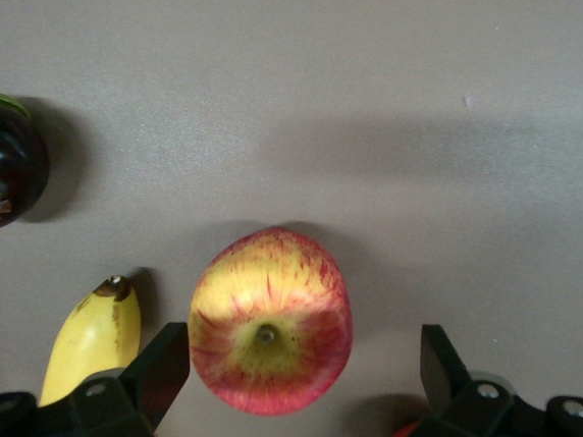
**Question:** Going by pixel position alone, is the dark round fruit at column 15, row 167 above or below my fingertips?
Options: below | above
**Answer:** above

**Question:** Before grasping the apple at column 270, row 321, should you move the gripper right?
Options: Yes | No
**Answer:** No

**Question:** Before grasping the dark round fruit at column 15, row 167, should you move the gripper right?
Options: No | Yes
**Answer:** No

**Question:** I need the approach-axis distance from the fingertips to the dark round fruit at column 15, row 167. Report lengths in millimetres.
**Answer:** 8 millimetres.

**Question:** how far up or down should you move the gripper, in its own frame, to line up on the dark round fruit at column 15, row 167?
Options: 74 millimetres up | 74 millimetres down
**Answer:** 74 millimetres up

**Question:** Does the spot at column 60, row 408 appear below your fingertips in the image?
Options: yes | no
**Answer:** yes

